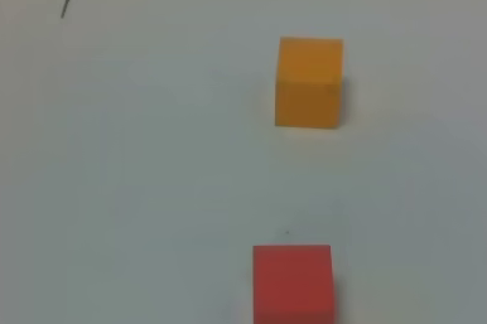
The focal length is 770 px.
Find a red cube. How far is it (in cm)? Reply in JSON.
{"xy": [294, 284], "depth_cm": 37.6}
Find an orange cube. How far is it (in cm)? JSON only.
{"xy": [310, 62], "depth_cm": 48.3}
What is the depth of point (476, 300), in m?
0.422
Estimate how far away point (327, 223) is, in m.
0.455
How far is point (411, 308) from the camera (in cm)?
41.8
